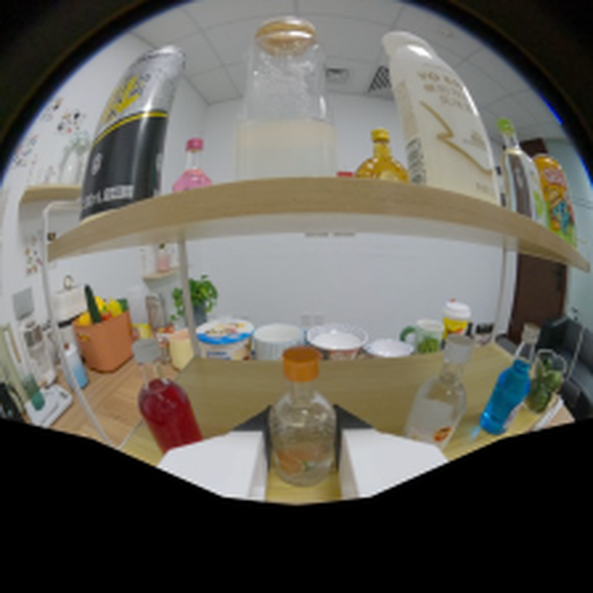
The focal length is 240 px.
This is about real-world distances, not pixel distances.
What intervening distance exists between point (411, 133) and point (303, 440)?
0.164m

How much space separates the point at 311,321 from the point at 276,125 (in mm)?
1971

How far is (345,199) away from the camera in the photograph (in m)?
0.061

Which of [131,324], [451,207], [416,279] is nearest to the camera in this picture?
[451,207]

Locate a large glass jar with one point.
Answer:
[289, 112]

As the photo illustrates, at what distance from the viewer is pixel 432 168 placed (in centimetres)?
7.6

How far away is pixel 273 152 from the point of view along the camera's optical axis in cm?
7.9

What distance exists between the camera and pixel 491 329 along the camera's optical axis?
20.96 inches

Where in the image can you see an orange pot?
(99,340)

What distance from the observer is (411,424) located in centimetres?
12.2

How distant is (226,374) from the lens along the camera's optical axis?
259 mm

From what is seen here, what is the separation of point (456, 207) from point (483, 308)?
2775 mm

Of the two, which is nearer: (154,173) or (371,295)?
(154,173)

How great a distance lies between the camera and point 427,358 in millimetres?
272

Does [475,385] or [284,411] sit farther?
[475,385]

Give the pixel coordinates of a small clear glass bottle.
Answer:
[303,435]

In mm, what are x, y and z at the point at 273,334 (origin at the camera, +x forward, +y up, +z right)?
(547, -88, -54)

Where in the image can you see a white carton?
(443, 112)

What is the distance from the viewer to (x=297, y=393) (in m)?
0.103

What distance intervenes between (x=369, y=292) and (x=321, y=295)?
41.9 cm

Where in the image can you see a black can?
(133, 133)

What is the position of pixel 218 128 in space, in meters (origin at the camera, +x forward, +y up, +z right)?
(1.627, 1.589, -0.731)

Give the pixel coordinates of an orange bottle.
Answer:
(382, 157)
